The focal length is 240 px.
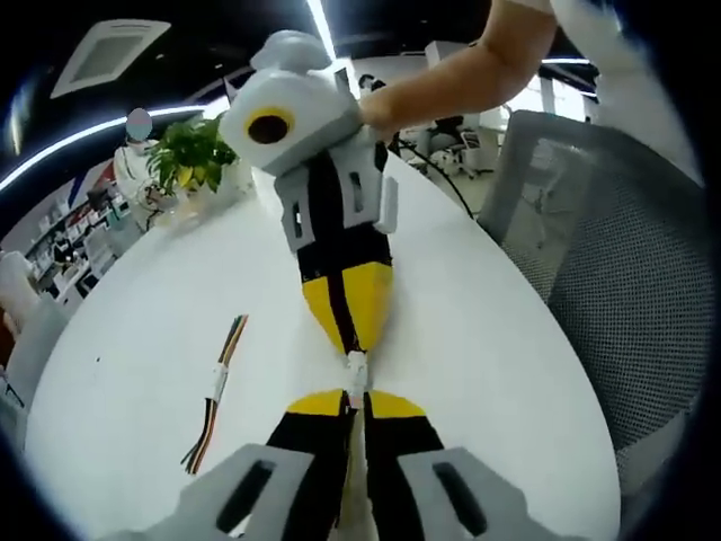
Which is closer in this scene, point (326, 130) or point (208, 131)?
point (326, 130)

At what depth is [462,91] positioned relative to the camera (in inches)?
8.03

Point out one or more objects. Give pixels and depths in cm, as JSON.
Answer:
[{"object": "connector", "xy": [356, 371], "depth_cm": 13.1}, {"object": "counter", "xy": [497, 337], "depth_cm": 15.4}]

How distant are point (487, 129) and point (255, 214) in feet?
11.072

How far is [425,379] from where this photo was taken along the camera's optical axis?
142 millimetres

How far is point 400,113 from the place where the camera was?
0.203 metres

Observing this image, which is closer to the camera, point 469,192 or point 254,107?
point 254,107

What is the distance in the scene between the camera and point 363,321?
125 mm

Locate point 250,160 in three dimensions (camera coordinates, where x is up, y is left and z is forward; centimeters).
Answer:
(7.6, 6.8, 12.7)

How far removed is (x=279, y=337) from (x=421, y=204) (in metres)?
0.290

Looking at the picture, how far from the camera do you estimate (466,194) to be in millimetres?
2351

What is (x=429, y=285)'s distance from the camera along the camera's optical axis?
0.210m

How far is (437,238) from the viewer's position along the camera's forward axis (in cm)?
27.1

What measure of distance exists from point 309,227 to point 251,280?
0.162 metres

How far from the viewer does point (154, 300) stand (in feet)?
0.926

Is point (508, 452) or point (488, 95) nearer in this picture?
point (508, 452)

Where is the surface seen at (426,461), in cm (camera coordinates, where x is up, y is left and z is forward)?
(-5.1, -1.9, 5.1)

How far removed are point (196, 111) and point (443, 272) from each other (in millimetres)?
6420
